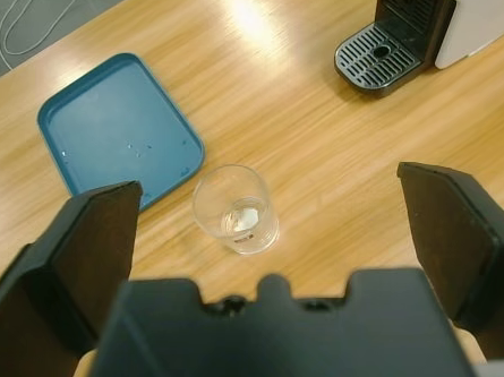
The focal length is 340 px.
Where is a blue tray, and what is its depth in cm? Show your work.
Pixel: (114, 128)
Edge pixels: (62, 177), (172, 102)
Span in pixels = √((172 - 62)² + (177 - 102)²) = 133 px
Physical span ≈ 17.2 cm
Distance = focal length × physical span / span in pixels = 340 × 17.2 / 133 = 44.0 cm
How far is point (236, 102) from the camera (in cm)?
43.6
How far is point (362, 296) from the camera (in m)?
0.05
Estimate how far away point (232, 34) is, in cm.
47.6
